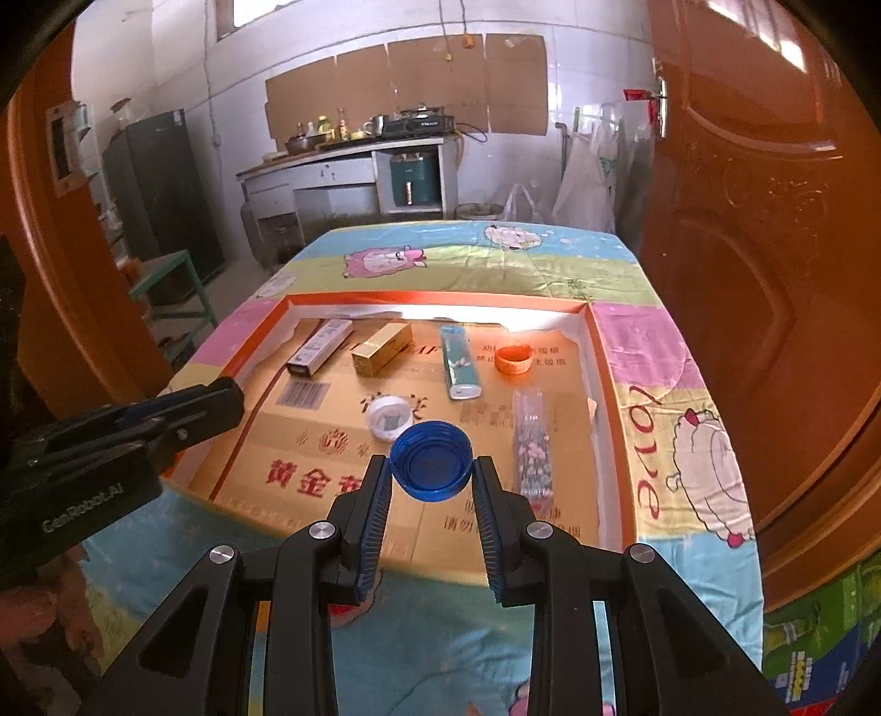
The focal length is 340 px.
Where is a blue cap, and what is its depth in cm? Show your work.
Pixel: (429, 458)
Edges: (431, 421), (431, 502)
Size in pixels = 502 - 421 = 81 px
True size ≈ 3.0 cm
Depth = focal length * true size / size in pixels = 340 * 3.0 / 81 = 12.6 cm
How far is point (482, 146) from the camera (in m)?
1.59
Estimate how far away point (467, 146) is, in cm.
159.4
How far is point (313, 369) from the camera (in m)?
0.27
